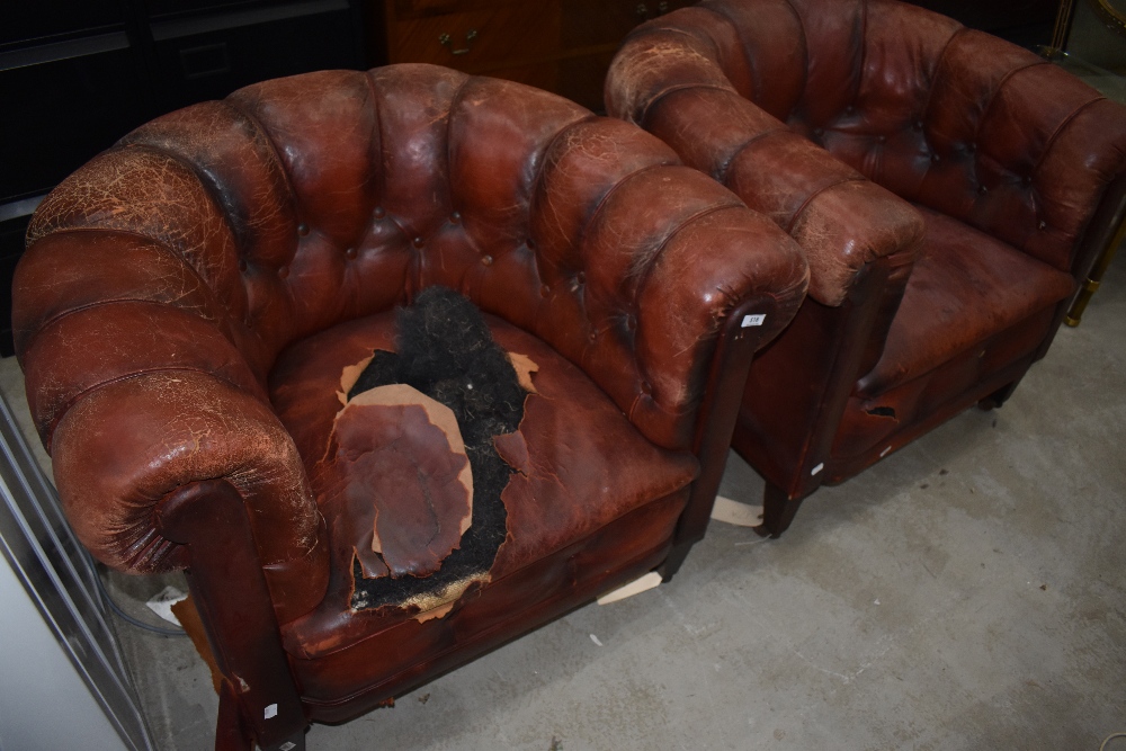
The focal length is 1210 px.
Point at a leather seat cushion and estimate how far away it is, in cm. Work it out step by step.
Location: (534, 498)
Edge pixels: (311, 477), (693, 457)
Span in pixels = sqrt((693 - 311)^2 + (477 - 457)^2) = 383 px
Real span ≈ 47.6 cm
Distance from the camera = focal length * real span / span in pixels = 1210 * 47.6 / 383 = 150.4 cm
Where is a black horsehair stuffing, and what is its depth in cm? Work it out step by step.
Location: (481, 417)
Edge pixels: (438, 592), (456, 293)
Span in pixels = sqrt((456 - 438)^2 + (592 - 293)^2) = 300 px
Real span ≈ 37.9 cm
Distance from the camera = focal length * real span / span in pixels = 1210 * 37.9 / 300 = 152.9 cm
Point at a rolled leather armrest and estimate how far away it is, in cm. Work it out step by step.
Location: (151, 395)
Edge pixels: (39, 213), (289, 618)
Span in pixels = sqrt((289 - 39)^2 + (618 - 213)^2) = 476 px
Real span ≈ 48.3 cm
Distance from the camera = focal length * real span / span in pixels = 1210 * 48.3 / 476 = 122.8 cm
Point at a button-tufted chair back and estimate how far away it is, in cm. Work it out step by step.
Location: (382, 224)
Edge pixels: (44, 202), (720, 218)
Span in pixels = sqrt((720 - 44)^2 + (218 - 202)^2) = 676 px
Real span ≈ 86.7 cm
Distance from the camera = focal length * real span / span in pixels = 1210 * 86.7 / 676 = 155.2 cm
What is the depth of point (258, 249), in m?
1.51
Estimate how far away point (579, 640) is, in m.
1.71
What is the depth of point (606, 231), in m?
1.49
